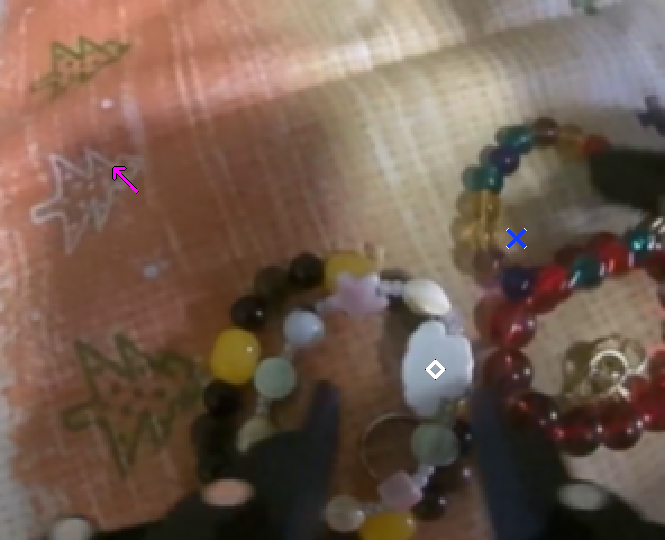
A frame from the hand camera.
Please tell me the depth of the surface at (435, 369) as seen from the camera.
4.8 inches
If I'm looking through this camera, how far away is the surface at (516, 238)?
5.6 inches
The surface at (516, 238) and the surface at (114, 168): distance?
4.8 inches
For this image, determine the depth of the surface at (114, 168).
6.1 inches
